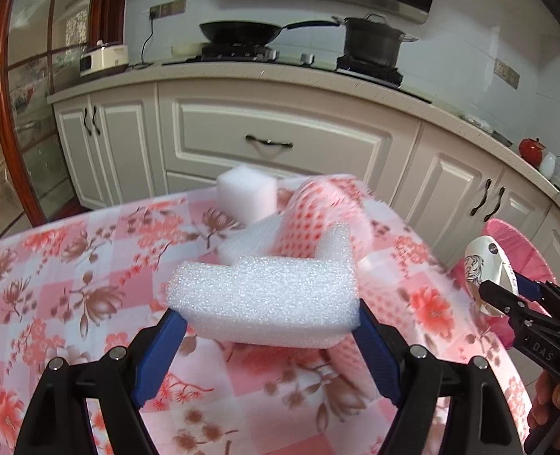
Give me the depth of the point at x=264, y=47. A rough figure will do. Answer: About 71 cm
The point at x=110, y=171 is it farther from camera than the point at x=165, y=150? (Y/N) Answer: Y
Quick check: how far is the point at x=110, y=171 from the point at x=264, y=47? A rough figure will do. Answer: About 81 cm
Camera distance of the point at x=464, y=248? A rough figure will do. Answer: About 63 cm
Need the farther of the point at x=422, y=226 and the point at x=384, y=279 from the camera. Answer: The point at x=422, y=226
